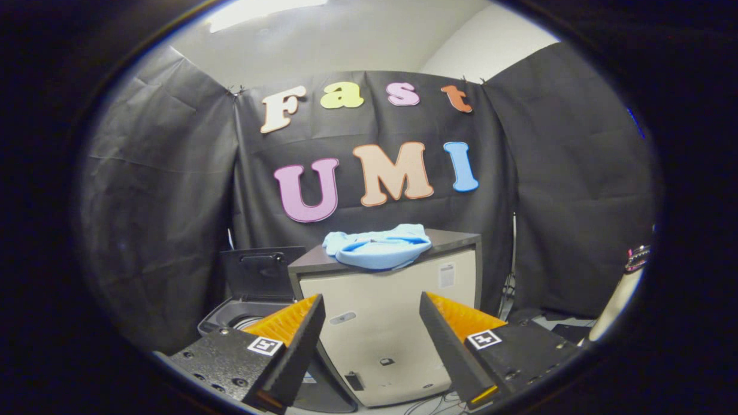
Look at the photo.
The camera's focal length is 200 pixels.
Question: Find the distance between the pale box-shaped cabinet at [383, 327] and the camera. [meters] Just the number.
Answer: 0.299

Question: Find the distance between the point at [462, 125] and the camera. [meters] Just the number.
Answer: 0.894

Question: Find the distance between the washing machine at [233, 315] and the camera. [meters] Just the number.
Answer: 0.443

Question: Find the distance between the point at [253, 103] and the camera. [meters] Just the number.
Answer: 0.835

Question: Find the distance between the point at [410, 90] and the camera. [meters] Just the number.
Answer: 0.892

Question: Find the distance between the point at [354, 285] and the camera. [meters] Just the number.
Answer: 0.300

